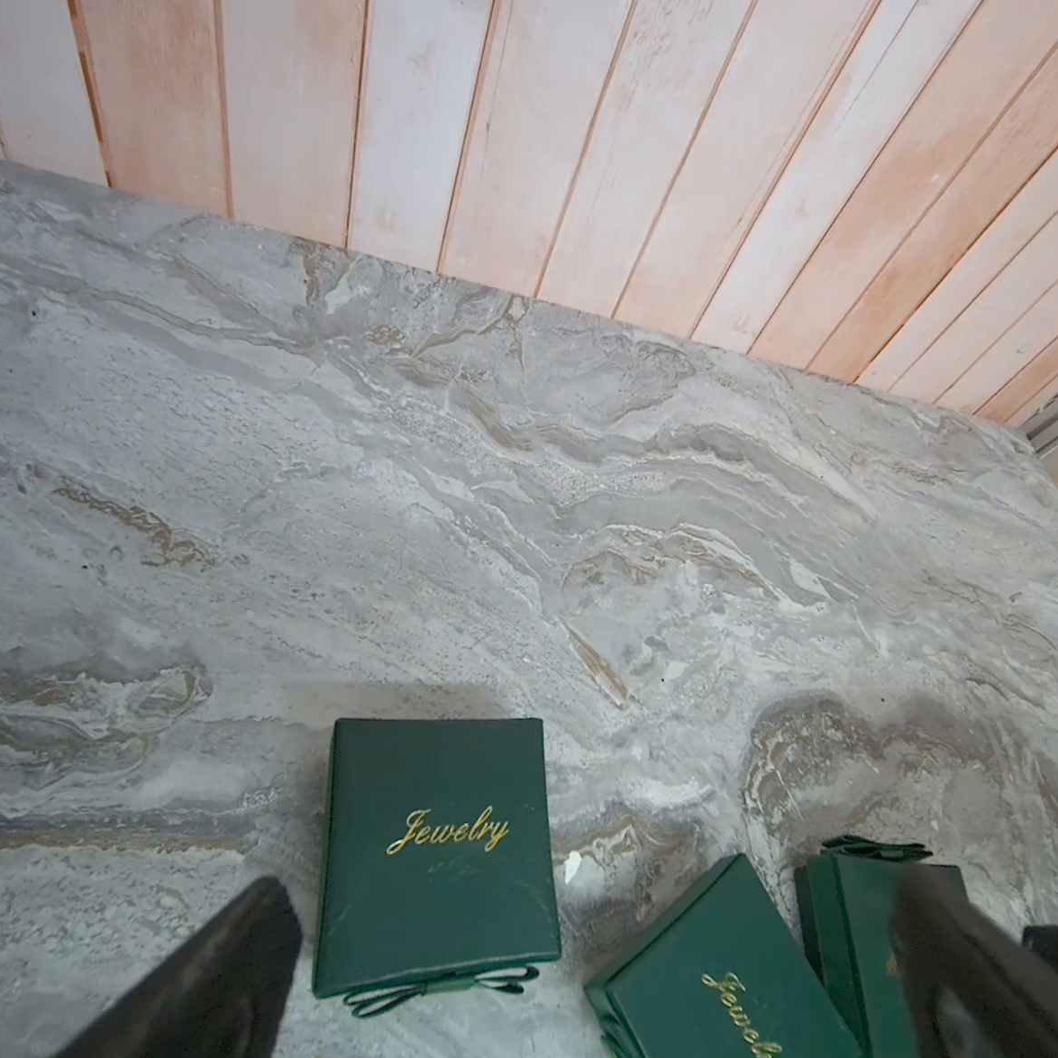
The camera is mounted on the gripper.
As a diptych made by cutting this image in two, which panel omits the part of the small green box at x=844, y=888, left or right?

Left.

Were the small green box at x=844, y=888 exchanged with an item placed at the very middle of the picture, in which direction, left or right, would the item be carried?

Right.

